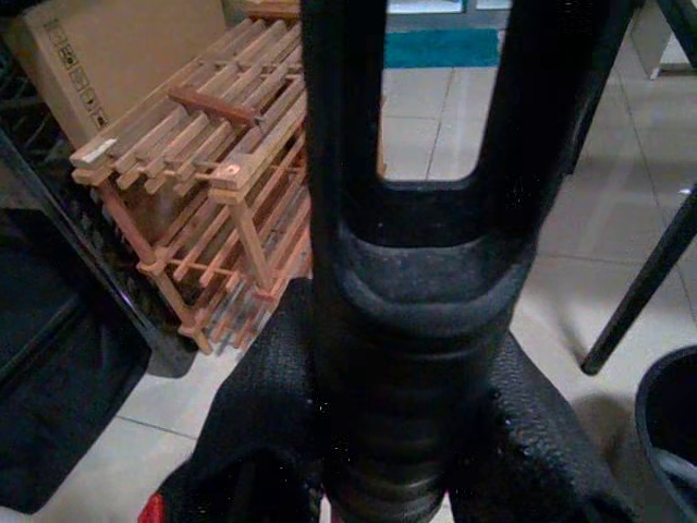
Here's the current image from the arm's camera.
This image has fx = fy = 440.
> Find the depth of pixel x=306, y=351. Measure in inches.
Roughly 2.6 inches
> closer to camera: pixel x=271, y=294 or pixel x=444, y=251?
Pixel x=444, y=251
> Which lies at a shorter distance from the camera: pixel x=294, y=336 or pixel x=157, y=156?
Pixel x=294, y=336
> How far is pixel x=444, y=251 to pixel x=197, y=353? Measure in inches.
Roughly 36.0 inches
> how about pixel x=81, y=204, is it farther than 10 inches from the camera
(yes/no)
Yes
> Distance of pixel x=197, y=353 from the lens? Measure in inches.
Roughly 35.2 inches
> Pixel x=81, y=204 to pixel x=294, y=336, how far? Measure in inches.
Roughly 26.0 inches
